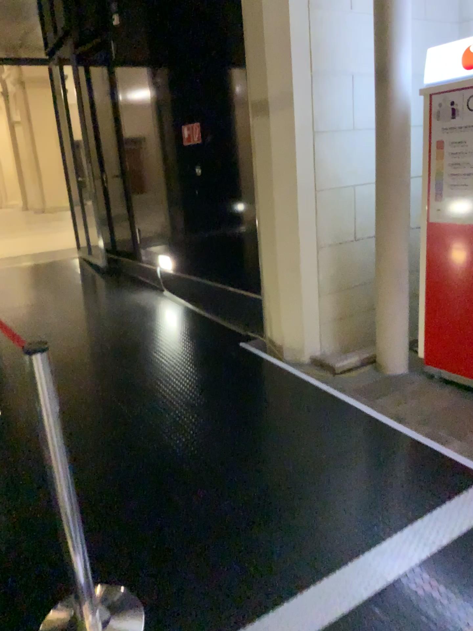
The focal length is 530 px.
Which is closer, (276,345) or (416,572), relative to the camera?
(416,572)

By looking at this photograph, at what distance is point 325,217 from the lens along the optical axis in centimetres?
381

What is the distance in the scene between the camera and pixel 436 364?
138 inches

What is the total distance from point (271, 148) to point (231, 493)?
2272mm

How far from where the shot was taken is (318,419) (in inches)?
116

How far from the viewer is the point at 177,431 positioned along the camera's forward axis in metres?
2.88

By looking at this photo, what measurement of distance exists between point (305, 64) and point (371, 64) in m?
0.46

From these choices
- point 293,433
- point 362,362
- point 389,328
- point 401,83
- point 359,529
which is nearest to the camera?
point 359,529

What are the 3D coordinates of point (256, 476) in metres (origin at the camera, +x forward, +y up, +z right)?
(2.48, -0.79, 0.10)

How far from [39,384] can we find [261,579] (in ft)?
3.58

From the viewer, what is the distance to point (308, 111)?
3.54 metres

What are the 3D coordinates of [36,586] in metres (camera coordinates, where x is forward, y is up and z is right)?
(1.95, -1.03, -0.73)

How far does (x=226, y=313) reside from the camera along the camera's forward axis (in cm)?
432

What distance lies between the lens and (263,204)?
3.71 metres

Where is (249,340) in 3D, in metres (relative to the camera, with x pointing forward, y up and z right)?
(4.20, -0.25, 0.11)

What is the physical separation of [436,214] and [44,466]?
2.59 metres

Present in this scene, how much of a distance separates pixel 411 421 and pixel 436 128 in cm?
170

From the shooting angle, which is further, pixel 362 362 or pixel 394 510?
pixel 362 362

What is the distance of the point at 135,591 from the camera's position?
1872mm

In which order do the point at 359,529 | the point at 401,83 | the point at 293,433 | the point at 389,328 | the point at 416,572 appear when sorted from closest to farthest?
the point at 416,572 < the point at 359,529 < the point at 293,433 < the point at 401,83 < the point at 389,328

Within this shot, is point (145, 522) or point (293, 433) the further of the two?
point (293, 433)

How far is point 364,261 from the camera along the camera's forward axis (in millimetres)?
4117

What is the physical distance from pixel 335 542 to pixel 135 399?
1.62 meters
